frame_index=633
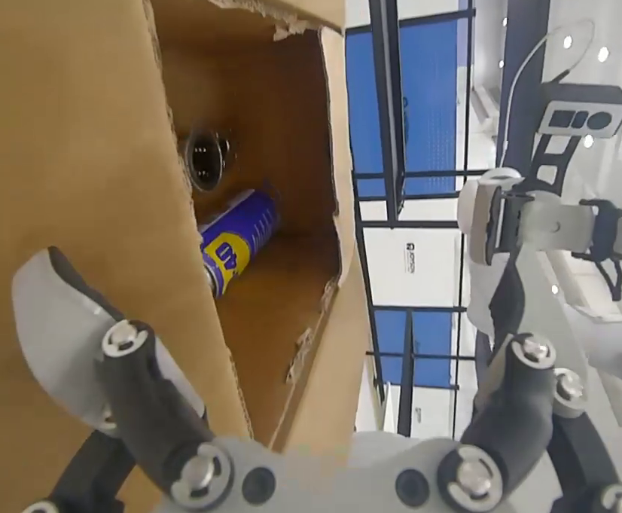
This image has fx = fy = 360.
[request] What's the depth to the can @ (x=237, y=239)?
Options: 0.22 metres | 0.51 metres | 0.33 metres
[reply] 0.33 metres
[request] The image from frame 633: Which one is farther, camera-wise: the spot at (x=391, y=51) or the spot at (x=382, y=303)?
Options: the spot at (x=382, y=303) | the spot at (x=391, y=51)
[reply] the spot at (x=382, y=303)
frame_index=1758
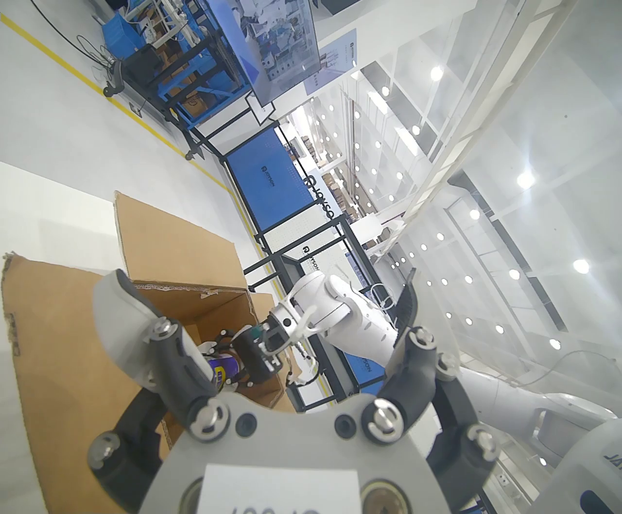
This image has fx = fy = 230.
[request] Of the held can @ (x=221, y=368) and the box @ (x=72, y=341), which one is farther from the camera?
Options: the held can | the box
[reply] the held can
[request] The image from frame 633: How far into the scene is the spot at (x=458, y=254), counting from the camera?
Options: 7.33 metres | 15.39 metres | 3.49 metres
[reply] 3.49 metres
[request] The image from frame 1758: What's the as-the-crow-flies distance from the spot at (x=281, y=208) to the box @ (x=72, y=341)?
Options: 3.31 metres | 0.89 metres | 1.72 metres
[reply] 3.31 metres
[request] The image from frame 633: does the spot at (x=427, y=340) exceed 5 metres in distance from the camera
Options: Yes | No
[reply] No
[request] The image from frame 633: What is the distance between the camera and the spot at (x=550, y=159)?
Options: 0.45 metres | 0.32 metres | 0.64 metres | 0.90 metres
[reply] 0.32 metres
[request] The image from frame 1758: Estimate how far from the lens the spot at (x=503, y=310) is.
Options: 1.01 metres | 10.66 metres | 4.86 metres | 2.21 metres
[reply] 4.86 metres
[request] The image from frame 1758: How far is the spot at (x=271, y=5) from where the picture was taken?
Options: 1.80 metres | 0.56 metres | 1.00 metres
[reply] 1.80 metres
